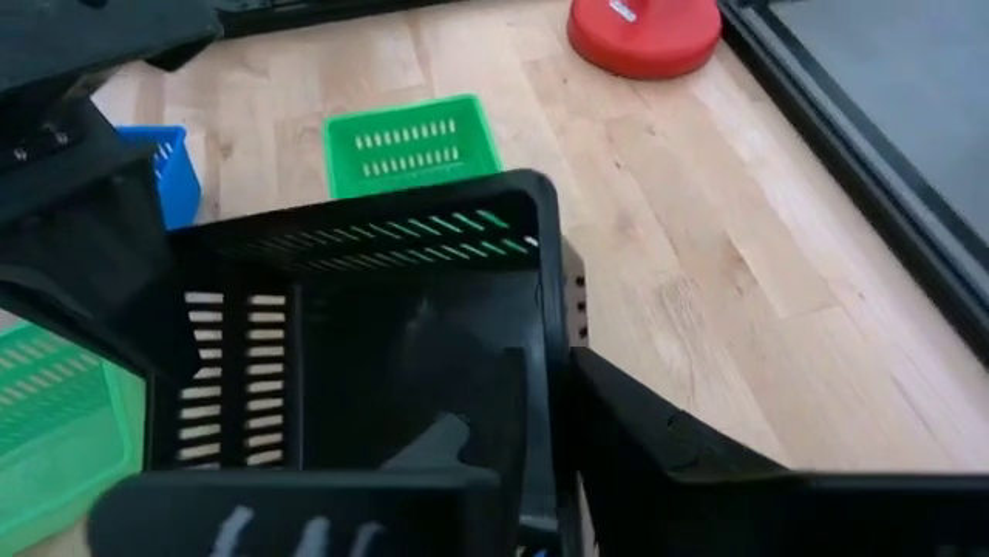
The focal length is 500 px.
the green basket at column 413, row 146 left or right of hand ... Left
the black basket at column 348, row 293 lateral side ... Left
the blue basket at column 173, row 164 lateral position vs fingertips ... Left: 0.233 meters
